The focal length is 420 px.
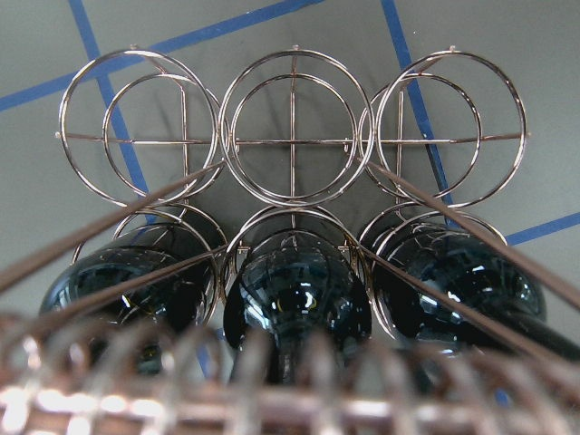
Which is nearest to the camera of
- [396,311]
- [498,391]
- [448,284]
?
[498,391]

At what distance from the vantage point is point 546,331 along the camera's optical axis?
0.15 metres

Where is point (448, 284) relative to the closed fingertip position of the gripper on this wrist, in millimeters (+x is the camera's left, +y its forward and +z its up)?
(-57, 26, 29)

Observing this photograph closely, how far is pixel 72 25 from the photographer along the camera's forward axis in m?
0.33

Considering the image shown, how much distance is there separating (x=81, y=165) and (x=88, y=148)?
15mm

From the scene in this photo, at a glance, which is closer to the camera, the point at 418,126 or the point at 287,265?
the point at 287,265

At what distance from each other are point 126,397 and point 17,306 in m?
0.30

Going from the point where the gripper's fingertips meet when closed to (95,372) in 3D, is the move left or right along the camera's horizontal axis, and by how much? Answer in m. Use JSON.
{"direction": "left", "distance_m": 0.083}

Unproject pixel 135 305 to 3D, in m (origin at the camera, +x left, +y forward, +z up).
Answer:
(0.076, 0.198, -0.043)

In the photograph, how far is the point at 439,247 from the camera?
8.05 inches

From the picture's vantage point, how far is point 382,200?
0.35 metres

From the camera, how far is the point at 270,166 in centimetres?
34.4

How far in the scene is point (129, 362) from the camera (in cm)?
17.6

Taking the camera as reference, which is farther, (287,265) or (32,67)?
(32,67)

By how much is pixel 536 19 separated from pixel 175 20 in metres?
0.29

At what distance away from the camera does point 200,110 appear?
339mm

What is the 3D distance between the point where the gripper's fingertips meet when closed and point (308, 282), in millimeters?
45

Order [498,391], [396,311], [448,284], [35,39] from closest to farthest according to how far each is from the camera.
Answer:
[498,391]
[448,284]
[396,311]
[35,39]

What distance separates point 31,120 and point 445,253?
1.086 feet

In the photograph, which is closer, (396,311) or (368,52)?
(396,311)

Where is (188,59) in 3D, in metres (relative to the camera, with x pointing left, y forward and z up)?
(0.086, 0.334, 0.124)

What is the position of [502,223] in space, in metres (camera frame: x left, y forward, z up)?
(-0.174, 0.352, -0.007)

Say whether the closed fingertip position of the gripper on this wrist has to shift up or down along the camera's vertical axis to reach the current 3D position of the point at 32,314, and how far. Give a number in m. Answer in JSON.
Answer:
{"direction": "down", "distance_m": 0.025}

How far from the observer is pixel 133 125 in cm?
34.0

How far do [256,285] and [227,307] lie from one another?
26 millimetres

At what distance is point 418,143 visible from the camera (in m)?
0.34

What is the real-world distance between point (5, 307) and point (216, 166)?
0.22m
